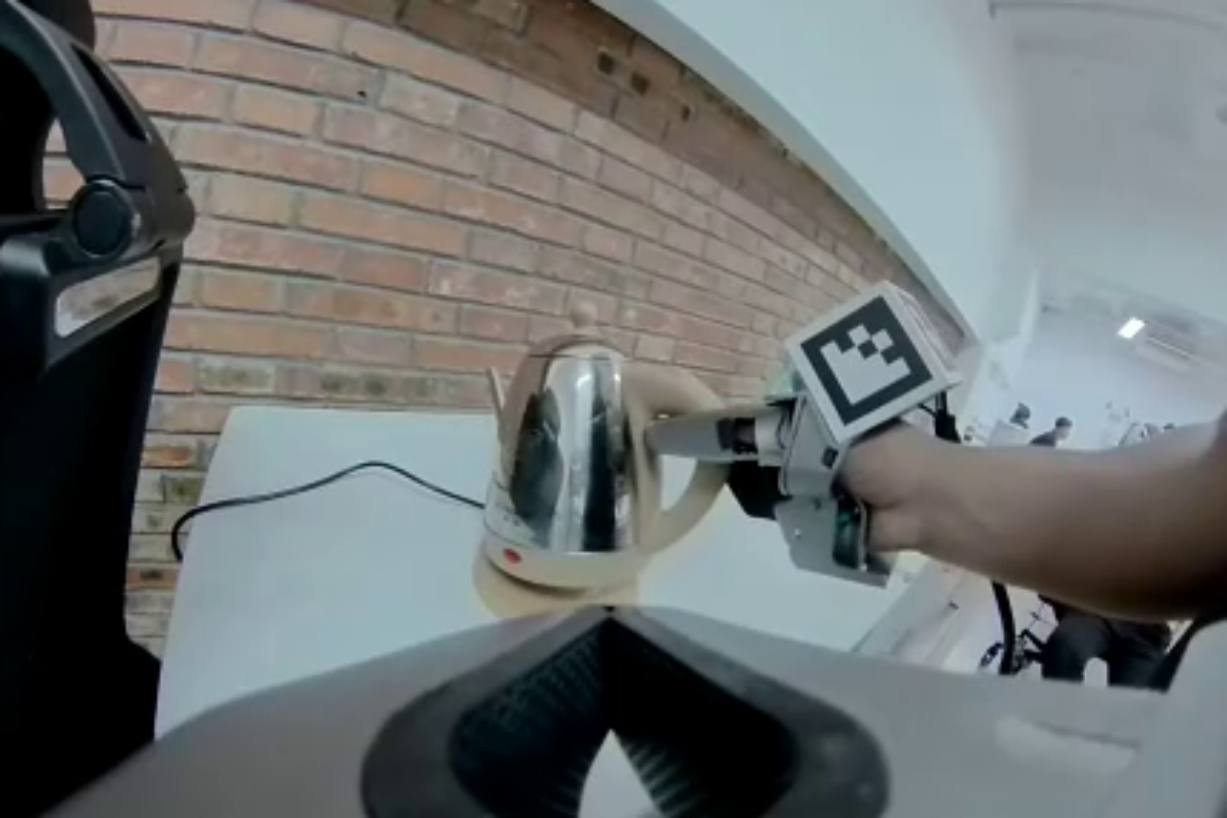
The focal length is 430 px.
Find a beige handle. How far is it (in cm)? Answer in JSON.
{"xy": [659, 390], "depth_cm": 31.9}
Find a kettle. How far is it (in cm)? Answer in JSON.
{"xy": [576, 513], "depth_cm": 30.8}
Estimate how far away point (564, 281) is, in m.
0.746
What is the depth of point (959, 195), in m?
1.428
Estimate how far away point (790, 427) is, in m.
0.241
